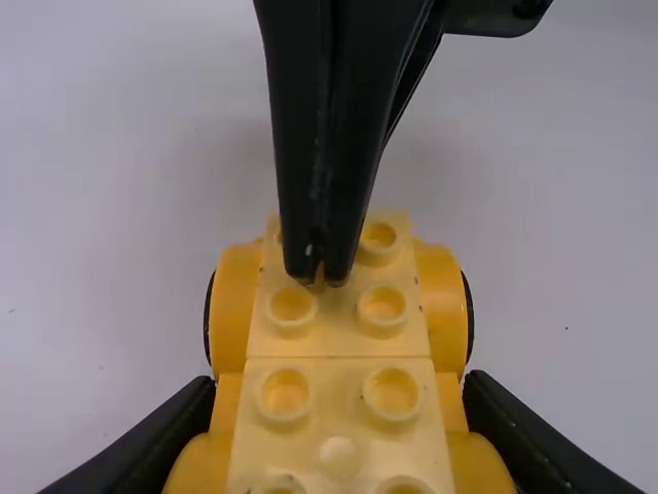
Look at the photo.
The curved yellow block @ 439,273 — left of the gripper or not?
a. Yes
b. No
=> b. No
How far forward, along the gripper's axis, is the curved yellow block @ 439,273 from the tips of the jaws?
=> 0.6 centimetres
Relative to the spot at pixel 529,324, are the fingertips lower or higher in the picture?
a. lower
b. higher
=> a. lower
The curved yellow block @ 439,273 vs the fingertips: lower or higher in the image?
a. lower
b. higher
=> b. higher
